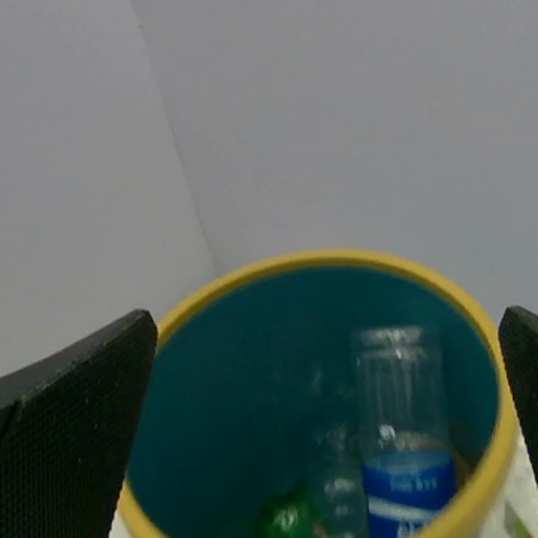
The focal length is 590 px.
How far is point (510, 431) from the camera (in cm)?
31.0
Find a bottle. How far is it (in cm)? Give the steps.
Position in the image: (408, 475)
Edge pixels: (359, 442), (447, 431)
Size in pixels = √((447 - 359)² + (442 - 431)²) = 89 px
Actual size ≈ 6.0 cm
Distance = focal length · actual size / size in pixels = 590 · 6.0 / 89 = 39.8 cm
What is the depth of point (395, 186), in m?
0.56
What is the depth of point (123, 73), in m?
0.65
